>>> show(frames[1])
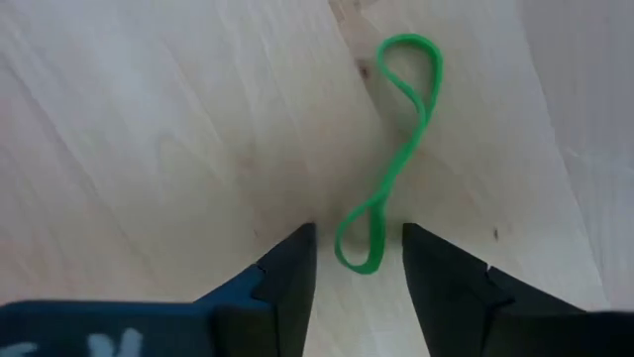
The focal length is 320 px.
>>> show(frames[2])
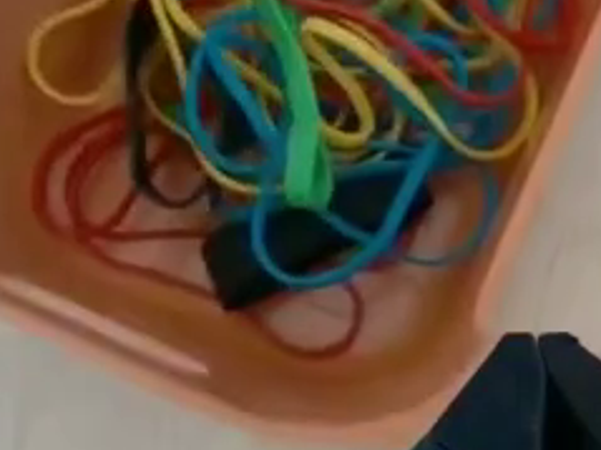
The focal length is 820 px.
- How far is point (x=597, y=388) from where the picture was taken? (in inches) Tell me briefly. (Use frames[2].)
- 3.3 in or so.
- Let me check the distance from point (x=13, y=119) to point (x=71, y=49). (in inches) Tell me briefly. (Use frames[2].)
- About 1.0 in apart.
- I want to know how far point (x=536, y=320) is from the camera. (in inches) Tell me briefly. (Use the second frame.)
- About 8.4 in from the camera.
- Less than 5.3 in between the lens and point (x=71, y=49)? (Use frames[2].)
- No
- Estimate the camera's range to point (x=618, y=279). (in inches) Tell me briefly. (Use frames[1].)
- Maybe 4.2 in.
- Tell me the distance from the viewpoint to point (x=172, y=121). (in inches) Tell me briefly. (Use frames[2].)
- 8.7 in.
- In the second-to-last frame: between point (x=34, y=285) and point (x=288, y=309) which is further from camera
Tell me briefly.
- It would be point (x=34, y=285).
